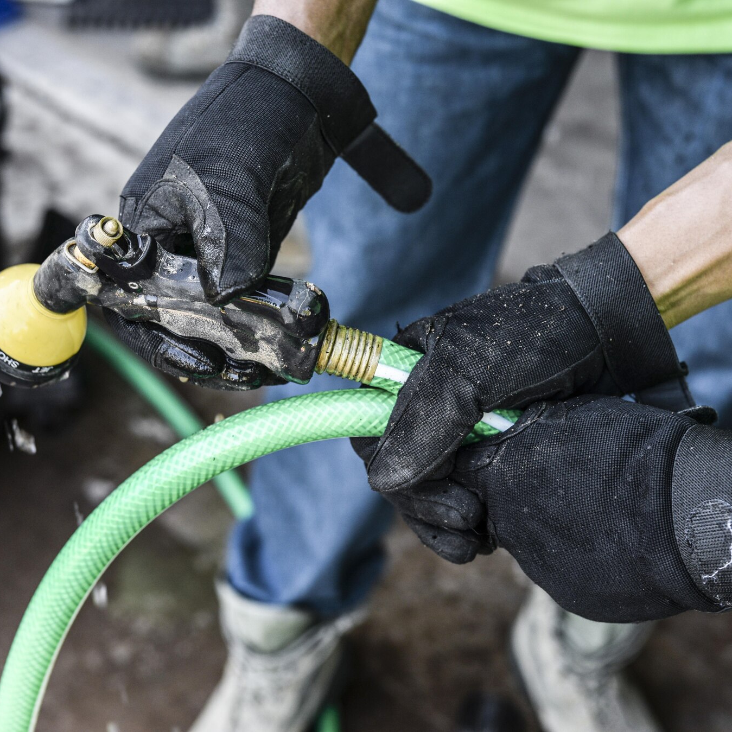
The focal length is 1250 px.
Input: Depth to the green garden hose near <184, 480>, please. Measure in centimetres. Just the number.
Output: 70
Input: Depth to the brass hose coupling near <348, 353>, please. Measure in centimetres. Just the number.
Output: 66
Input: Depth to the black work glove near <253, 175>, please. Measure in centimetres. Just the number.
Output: 66
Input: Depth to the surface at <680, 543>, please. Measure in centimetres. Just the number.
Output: 60
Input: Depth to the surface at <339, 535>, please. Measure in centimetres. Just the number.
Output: 94
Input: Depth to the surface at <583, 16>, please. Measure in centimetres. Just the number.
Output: 78
